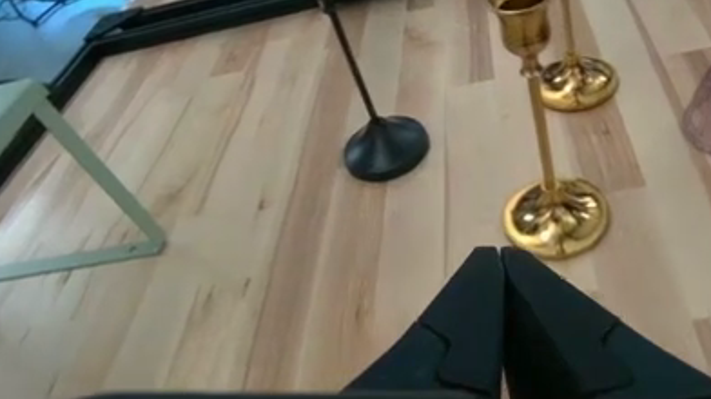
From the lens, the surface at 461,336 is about 7.0 centimetres away.
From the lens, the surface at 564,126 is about 43.1 centimetres away.
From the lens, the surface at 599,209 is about 35.3 centimetres away.
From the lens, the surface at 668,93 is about 41.6 centimetres away.
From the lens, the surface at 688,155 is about 36.9 centimetres away.
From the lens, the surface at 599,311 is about 7.5 centimetres away.
